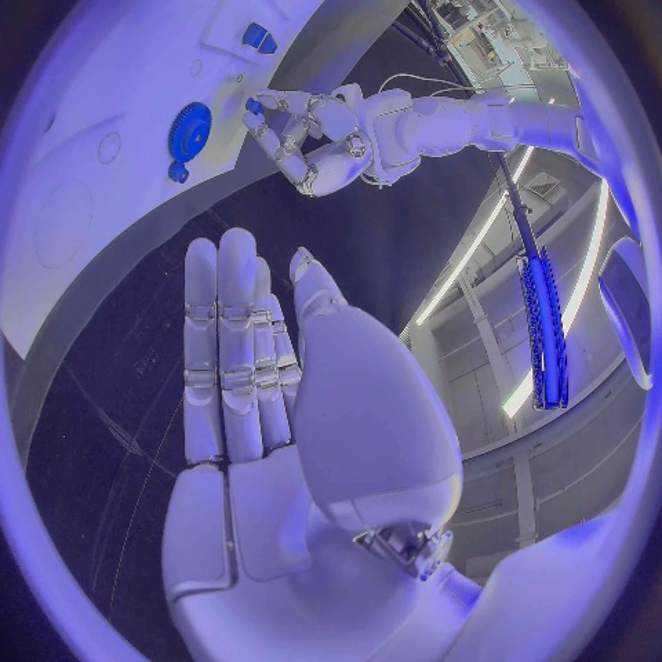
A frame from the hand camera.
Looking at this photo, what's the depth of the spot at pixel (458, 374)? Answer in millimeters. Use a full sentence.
The camera sees the spot at pixel (458, 374) at a depth of 2250 mm.
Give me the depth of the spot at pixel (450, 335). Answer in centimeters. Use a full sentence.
The estimated depth of the spot at pixel (450, 335) from the camera is 256.4 cm.
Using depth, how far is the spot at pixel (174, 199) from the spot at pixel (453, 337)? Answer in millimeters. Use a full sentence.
The direct distance between the spot at pixel (174, 199) and the spot at pixel (453, 337) works out to 3225 mm.
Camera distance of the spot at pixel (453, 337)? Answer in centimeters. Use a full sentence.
The camera sees the spot at pixel (453, 337) at a depth of 250.9 cm.
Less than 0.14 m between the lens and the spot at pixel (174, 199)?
no
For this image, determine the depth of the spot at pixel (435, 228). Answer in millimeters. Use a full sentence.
From the lens, the spot at pixel (435, 228) is about 855 mm away.
